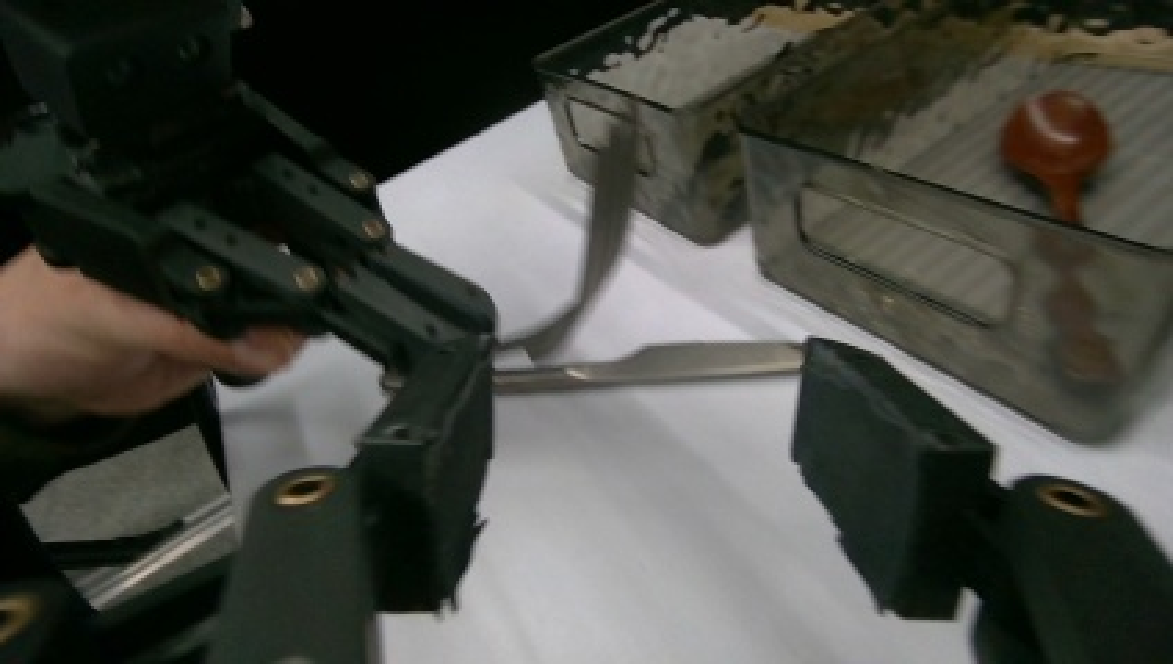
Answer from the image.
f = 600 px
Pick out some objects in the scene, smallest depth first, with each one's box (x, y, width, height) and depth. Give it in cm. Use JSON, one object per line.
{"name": "clear gray plastic bin", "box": [741, 3, 432, 437], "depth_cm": 19.5}
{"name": "silver table knife", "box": [492, 340, 313, 53], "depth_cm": 26.0}
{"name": "red spoon", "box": [1001, 89, 111, 135], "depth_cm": 26.8}
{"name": "clear gray plastic bin", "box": [534, 0, 324, 243], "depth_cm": 43.5}

